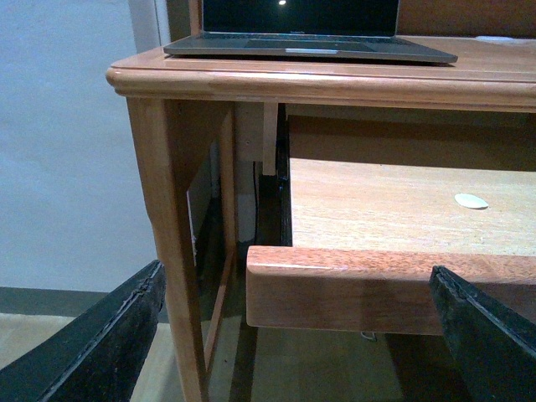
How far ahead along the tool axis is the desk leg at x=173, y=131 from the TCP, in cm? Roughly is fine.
I'd say 27 cm.
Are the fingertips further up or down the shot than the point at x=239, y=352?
The fingertips are further up in the shot.
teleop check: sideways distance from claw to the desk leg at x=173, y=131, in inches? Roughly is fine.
Roughly 4 in left.
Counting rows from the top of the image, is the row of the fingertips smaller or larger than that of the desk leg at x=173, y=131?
The row number is larger for the fingertips.
